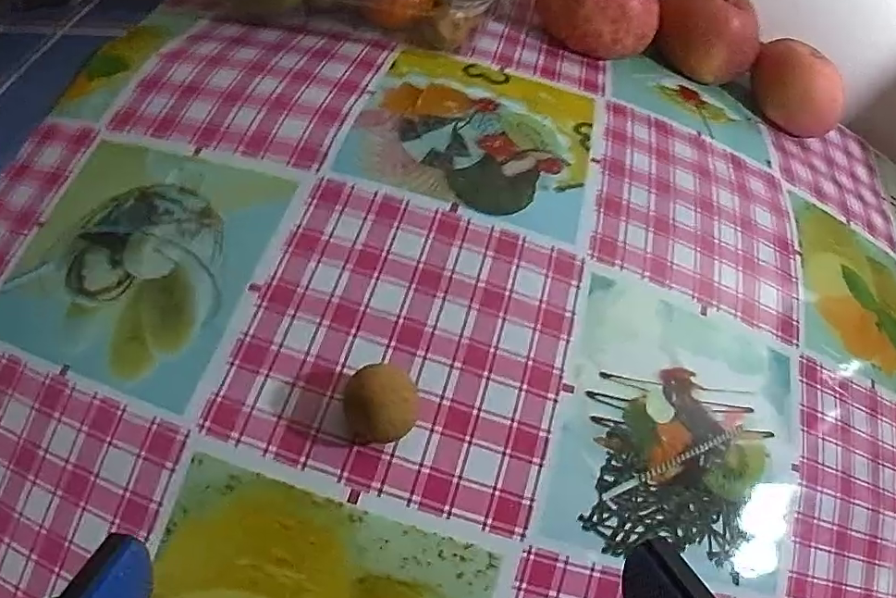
In this image, the depth of the small brown fruit @ x=380, y=398 is roughly 18.1 centimeters.
The physical width of the small brown fruit @ x=380, y=398 comes out to 2.4 centimeters.
